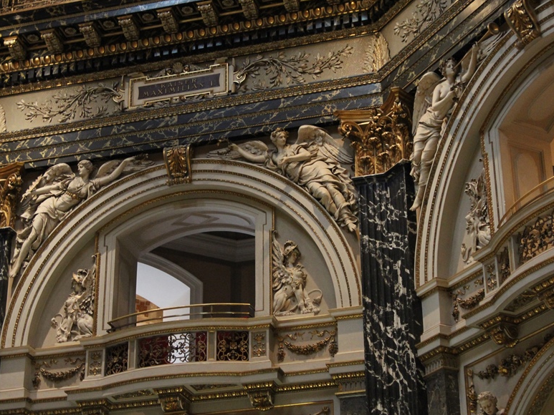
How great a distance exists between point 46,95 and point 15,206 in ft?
6.86

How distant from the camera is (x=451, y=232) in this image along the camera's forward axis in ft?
52.9

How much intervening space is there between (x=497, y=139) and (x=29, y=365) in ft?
26.4

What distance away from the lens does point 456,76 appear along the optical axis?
16465mm

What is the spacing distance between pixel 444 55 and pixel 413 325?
391cm

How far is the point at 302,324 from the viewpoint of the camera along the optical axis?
17264mm

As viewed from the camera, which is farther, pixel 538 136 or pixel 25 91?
pixel 25 91

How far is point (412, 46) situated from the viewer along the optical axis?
17412 mm

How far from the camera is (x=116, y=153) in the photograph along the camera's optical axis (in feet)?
63.0

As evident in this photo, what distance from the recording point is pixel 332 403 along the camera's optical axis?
654 inches

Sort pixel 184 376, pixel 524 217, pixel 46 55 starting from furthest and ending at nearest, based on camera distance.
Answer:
pixel 46 55
pixel 184 376
pixel 524 217

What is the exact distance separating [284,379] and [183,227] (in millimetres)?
3946

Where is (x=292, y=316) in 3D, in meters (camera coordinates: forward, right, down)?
(17.41, 0.23, 1.64)

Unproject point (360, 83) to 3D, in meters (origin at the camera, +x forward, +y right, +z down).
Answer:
(18.15, 1.31, -1.94)

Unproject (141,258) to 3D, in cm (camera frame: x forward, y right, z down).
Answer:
(2254, -262, 99)

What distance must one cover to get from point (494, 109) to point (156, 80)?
6333 mm

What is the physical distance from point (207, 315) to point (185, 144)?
5.58 m

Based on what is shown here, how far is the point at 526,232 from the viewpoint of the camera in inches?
551

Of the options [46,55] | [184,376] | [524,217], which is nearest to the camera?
[524,217]

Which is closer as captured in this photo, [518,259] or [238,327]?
[518,259]

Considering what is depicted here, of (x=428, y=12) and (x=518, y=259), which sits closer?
(x=518, y=259)

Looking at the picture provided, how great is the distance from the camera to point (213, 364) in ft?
55.3

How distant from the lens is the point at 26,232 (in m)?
19.1
